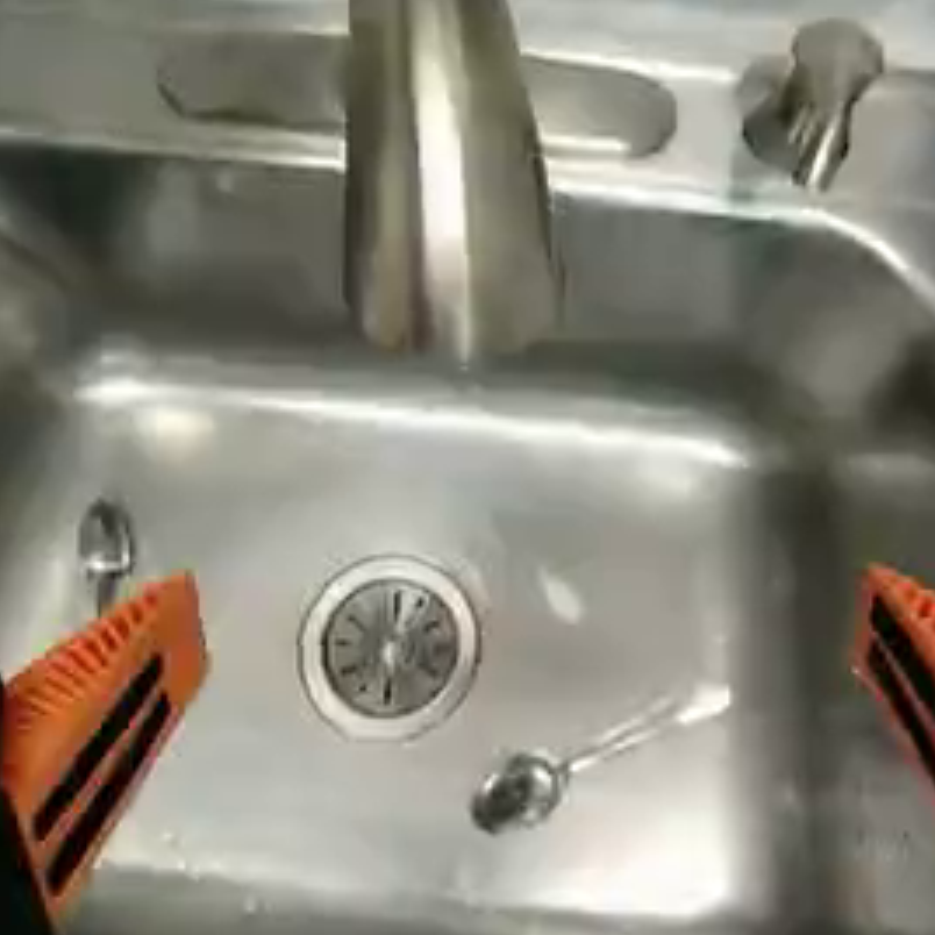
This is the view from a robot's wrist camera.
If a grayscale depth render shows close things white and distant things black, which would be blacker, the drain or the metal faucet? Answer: the drain
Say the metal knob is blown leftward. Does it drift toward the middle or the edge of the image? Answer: the middle
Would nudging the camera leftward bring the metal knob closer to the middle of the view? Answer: no
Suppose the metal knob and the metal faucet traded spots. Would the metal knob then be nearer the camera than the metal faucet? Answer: yes
